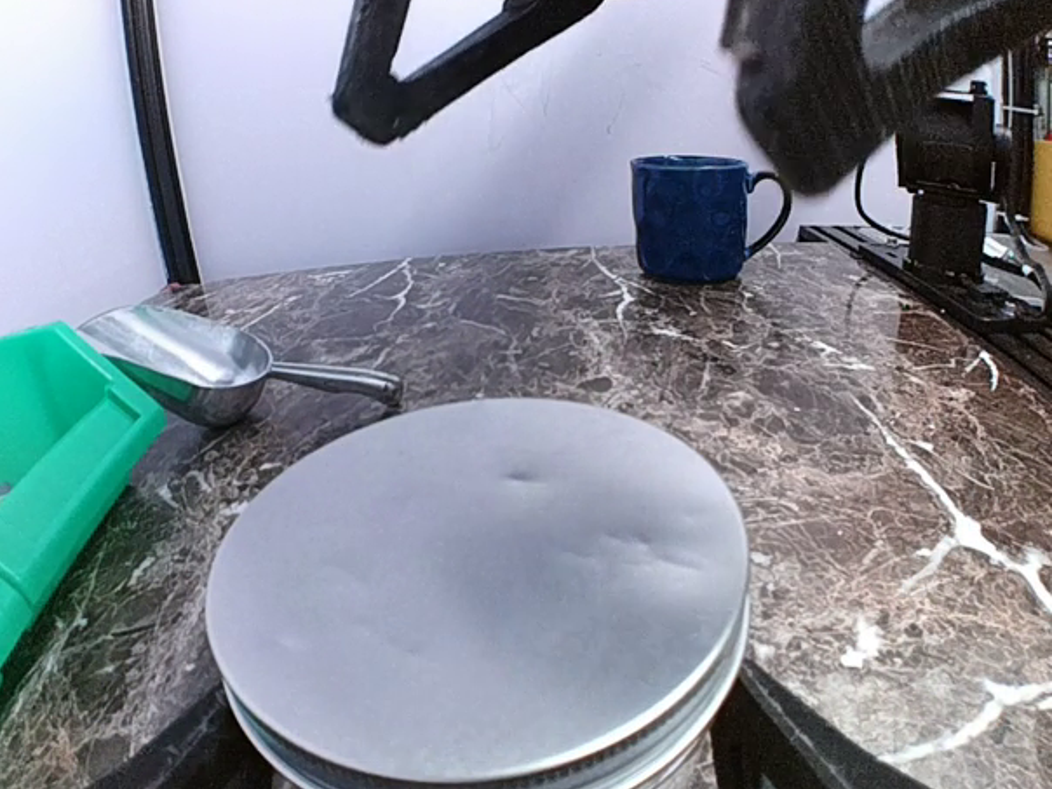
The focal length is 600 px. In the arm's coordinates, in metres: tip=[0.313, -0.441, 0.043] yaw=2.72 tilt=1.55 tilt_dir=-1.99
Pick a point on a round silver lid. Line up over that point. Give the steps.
Round silver lid: pixel (488, 589)
Going straight down, the gripper lands at: (494, 704)
Offset right in the picture ≈ 0.003 m
Offset up in the picture ≈ -0.004 m
Picture right, in the arm's axes = (cos(yaw), sin(yaw)) = (cos(2.72), sin(2.72)) = (-0.912, 0.409)
Picture up, in the arm's axes = (-sin(yaw), cos(yaw)) = (-0.409, -0.912)
Move = offset right * picture right + offset up * picture up = 0.003 * (-0.912, 0.409) + (-0.004) * (-0.409, -0.912) = (-0.001, 0.005) m
New position = tip + move = (0.313, -0.441) + (-0.001, 0.005) = (0.312, -0.436) m
Length of the move = sqrt((-0.001)^2 + 0.005^2) = 0.005 m
Lined up to begin with (within 0.02 m)? 0.005 < 0.02, so yes
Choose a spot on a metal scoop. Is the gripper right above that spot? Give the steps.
Metal scoop: pixel (206, 368)
Going straight down, the gripper lands at: (494, 704)
Offset right in the picture ≈ -0.135 m
Offset up in the picture ≈ 0.185 m
Picture right, in the arm's axes = (cos(yaw), sin(yaw)) = (cos(2.72), sin(2.72)) = (-0.912, 0.409)
Picture up, in the arm's axes = (-sin(yaw), cos(yaw)) = (-0.409, -0.912)
Move = offset right * picture right + offset up * picture up = -0.135 * (-0.912, 0.409) + 0.185 * (-0.409, -0.912) = (0.047, -0.224) m
New position = tip + move = (0.313, -0.441) + (0.047, -0.224) = (0.360, -0.665) m
Length of the move = sqrt(0.047^2 + (-0.224)^2) = 0.229 m
Lined up (within 0.02 m)? 0.229 >= 0.02, so no
